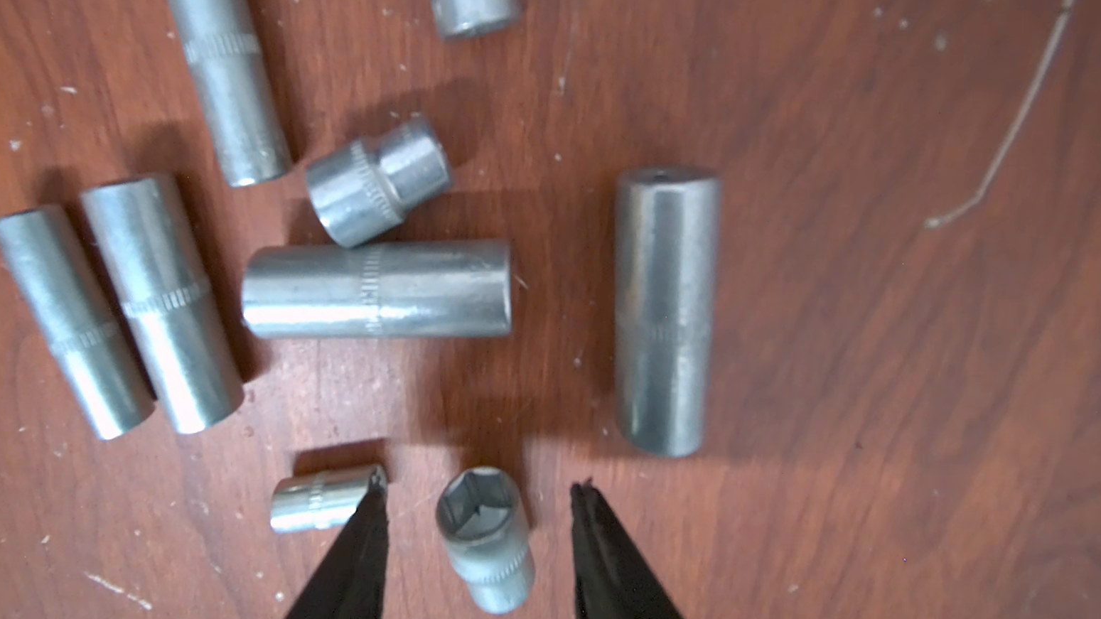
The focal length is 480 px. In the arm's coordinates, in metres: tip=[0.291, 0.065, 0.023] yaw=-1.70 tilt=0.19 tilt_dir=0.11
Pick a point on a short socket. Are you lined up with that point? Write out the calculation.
Short socket: pixel (485, 548)
Where the gripper would land: (493, 522)
Gap right in the image ≈ -0.001 m
Gap up in the image ≈ -0.003 m
Image right, in the arm's axes = (cos(yaw), sin(yaw)) = (cos(-1.70), sin(-1.70)) = (-0.129, -0.992)
Image up, in the arm's axes = (-sin(yaw), cos(yaw)) = (0.992, -0.129)
Move = gap right × image right + gap up × image up = -0.001 × (-0.129, -0.992) + (-0.003) × (0.992, -0.129) = (-0.003, 0.001) m
New position = tip + move = (0.291, 0.065) + (-0.003, 0.001) = (0.288, 0.066) m
Length of the move = √((-0.003)² + 0.001²) = 0.003 m
Lined up (within 0.02 m)? 0.003 < 0.02, so yes
